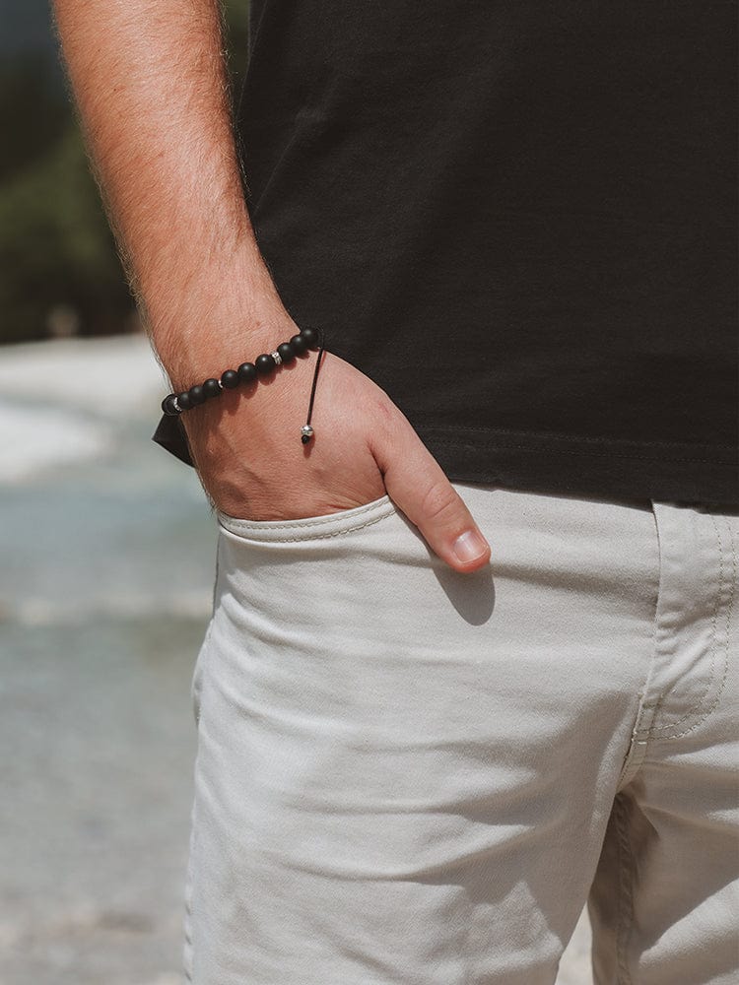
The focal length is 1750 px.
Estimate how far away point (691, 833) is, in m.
0.790
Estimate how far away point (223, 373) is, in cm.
75.2
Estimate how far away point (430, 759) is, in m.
0.746
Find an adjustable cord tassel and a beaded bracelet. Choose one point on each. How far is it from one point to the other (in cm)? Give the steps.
Adjustable cord tassel: at (306, 426), depth: about 74.5 cm
Beaded bracelet: at (250, 375), depth: about 74.9 cm
Difference in the image plane: about 3.2 cm
Depth difference = 74.9 - 74.5 = 0.4 cm
Distance = sqrt(difference in the image plane^2 + depth difference^2) = sqrt(3.2^2 + 0.4^2) = 3.2 cm
